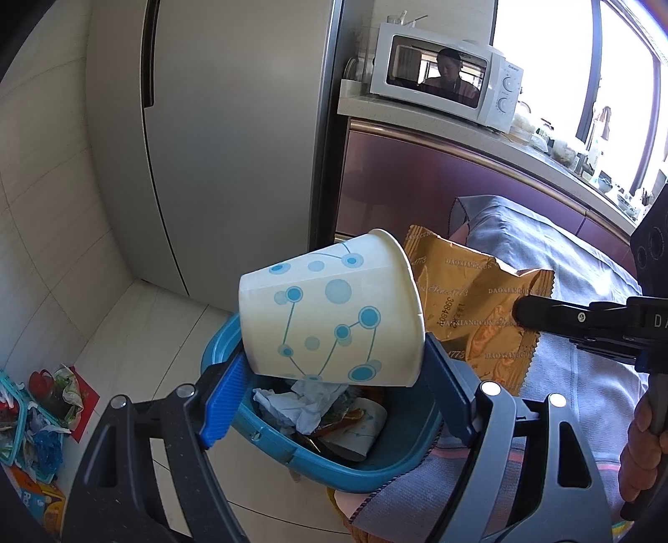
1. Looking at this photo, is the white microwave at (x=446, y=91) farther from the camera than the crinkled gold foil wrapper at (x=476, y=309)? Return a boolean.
true
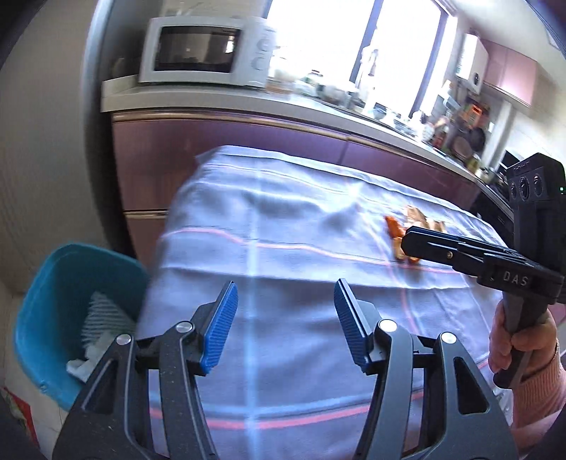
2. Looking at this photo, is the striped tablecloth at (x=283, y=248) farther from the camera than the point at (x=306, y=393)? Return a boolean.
true
